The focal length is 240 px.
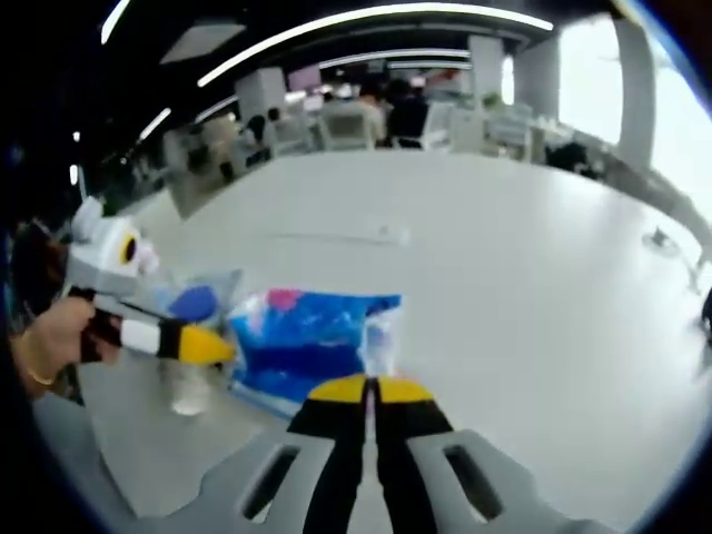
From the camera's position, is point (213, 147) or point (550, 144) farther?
point (213, 147)

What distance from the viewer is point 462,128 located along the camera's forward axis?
84.75 inches

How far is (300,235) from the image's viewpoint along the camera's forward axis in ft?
1.36

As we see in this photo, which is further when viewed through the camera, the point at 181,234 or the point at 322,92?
the point at 322,92

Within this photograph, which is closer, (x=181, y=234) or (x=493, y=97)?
(x=181, y=234)

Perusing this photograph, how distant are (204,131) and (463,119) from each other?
180.24 inches

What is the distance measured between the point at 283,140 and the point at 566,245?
285.8cm

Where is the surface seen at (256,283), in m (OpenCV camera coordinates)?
(-0.166, 0.018, 0.331)

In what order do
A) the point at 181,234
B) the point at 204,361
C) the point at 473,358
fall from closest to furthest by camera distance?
the point at 204,361
the point at 473,358
the point at 181,234

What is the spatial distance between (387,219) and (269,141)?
268.3 cm

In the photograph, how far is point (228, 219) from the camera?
20.91 inches

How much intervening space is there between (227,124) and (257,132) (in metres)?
2.15

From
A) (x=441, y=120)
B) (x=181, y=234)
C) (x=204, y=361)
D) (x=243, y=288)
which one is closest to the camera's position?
(x=204, y=361)

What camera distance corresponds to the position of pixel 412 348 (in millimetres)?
227

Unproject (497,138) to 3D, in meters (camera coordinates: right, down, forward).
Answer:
(1.573, -1.591, 2.175)

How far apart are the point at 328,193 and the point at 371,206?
140mm

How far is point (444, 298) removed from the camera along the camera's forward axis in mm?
269

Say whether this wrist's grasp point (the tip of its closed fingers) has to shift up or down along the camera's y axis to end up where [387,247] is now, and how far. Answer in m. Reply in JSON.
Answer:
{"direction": "up", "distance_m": 0.091}

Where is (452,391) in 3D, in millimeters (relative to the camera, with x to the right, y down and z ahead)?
(79, 110, 187)

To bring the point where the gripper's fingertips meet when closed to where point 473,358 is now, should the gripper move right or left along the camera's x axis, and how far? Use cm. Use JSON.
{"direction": "right", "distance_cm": 9.5}

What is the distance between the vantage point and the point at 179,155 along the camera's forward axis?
10.097ft

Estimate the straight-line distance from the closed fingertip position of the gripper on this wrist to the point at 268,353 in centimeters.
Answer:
8.8

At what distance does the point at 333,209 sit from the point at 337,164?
13.63 inches

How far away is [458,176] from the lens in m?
0.55

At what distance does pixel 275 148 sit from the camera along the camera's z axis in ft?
7.72

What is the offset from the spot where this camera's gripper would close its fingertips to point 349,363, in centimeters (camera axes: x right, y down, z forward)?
(-2.1, 0.0, 0.7)

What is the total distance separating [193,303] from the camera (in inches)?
11.69
